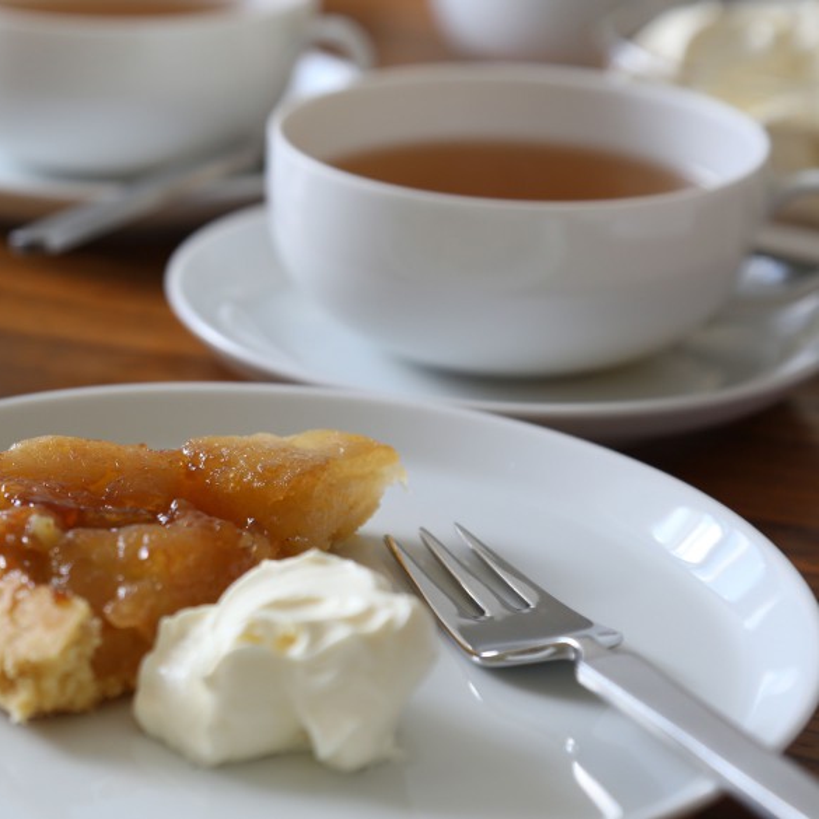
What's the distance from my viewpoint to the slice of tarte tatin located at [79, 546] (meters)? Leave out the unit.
0.385
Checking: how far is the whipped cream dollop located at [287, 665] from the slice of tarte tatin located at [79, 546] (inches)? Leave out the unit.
1.8
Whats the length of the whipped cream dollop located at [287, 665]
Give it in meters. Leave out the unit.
0.049
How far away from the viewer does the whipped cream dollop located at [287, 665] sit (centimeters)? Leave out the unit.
35.9
